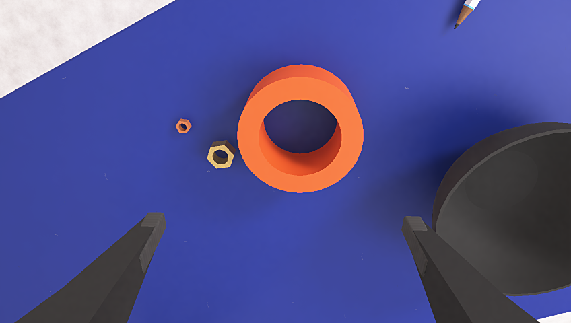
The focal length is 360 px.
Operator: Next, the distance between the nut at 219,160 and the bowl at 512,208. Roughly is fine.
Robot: Estimated: 0.33 meters.
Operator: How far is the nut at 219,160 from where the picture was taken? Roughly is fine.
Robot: Estimated at 0.39 meters.
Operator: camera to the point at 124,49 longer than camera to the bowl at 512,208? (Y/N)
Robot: N
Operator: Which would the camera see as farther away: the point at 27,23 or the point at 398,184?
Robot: The point at 27,23 is the farther one.
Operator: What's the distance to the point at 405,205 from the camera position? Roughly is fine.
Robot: It's 0.41 meters away.
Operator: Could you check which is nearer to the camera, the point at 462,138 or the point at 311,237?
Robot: The point at 462,138 is closer to the camera.
